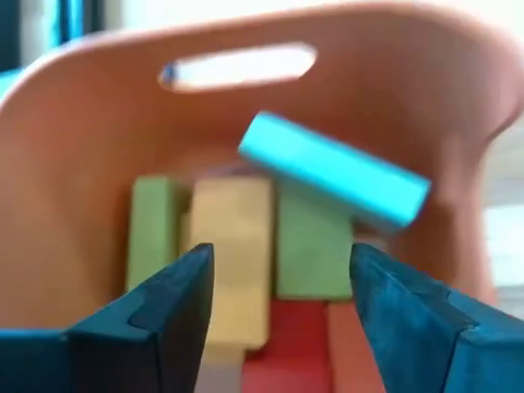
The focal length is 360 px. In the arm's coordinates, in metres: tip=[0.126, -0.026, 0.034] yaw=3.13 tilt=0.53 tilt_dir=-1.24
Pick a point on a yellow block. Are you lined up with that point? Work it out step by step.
Yellow block: pixel (233, 200)
Spot straight below the gripper: (293, 259)
Gap right in the picture: about -0.023 m
Gap up in the picture: about 0.023 m
Picture right, in the arm's axes = (cos(yaw), sin(yaw)) = (cos(3.13), sin(3.13)) = (-1.000, 0.012)
Picture up, in the arm's axes = (-sin(yaw), cos(yaw)) = (-0.012, -1.000)
Move = gap right * picture right + gap up * picture up = -0.023 * (-1.000, 0.012) + 0.023 * (-0.012, -1.000) = (0.023, -0.023) m
Target = tip + move = (0.126, -0.026) + (0.023, -0.023) = (0.149, -0.049) m
Distance to move = sqrt(0.023^2 + (-0.023)^2) = 0.033 m
Lined up (within 0.02 m)? 0.033 >= 0.02, so no
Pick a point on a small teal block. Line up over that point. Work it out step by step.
Small teal block: pixel (380, 190)
Spot straight below the gripper: (293, 259)
Gap right in the picture: about 0.030 m
Gap up in the picture: about 0.022 m
Picture right, in the arm's axes = (cos(yaw), sin(yaw)) = (cos(3.13), sin(3.13)) = (-1.000, 0.012)
Picture up, in the arm's axes = (-sin(yaw), cos(yaw)) = (-0.012, -1.000)
Move = gap right * picture right + gap up * picture up = 0.030 * (-1.000, 0.012) + 0.022 * (-0.012, -1.000) = (-0.030, -0.022) m
Target = tip + move = (0.126, -0.026) + (-0.030, -0.022) = (0.096, -0.048) m
Distance to move = sqrt((-0.030)^2 + (-0.022)^2) = 0.037 m
Lined up to begin with (within 0.02 m)? 0.037 >= 0.02, so no
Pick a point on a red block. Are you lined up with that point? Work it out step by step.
Red block: pixel (288, 367)
Spot straight below the gripper: (293, 259)
Gap right in the picture: about -0.003 m
Gap up in the picture: about -0.039 m
Picture right, in the arm's axes = (cos(yaw), sin(yaw)) = (cos(3.13), sin(3.13)) = (-1.000, 0.012)
Picture up, in the arm's axes = (-sin(yaw), cos(yaw)) = (-0.012, -1.000)
Move = gap right * picture right + gap up * picture up = -0.003 * (-1.000, 0.012) + (-0.039) * (-0.012, -1.000) = (0.003, 0.039) m
Target = tip + move = (0.126, -0.026) + (0.003, 0.039) = (0.129, 0.013) m
Distance to move = sqrt(0.003^2 + 0.039^2) = 0.039 m
Lined up (within 0.02 m)? 0.039 >= 0.02, so no
